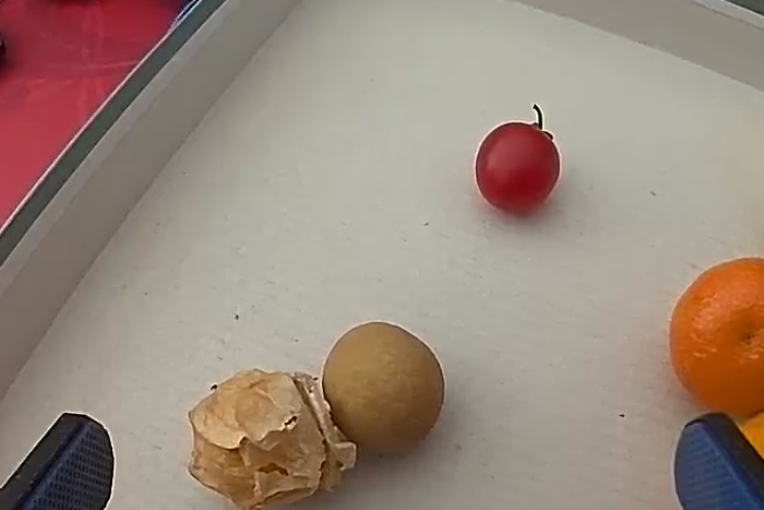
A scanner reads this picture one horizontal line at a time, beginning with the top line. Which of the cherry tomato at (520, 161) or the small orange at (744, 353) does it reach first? The cherry tomato.
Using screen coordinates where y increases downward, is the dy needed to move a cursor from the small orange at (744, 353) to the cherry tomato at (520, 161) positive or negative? Negative.
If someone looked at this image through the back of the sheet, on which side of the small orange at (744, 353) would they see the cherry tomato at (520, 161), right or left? Right.
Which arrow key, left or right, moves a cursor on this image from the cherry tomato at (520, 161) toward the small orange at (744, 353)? Right.
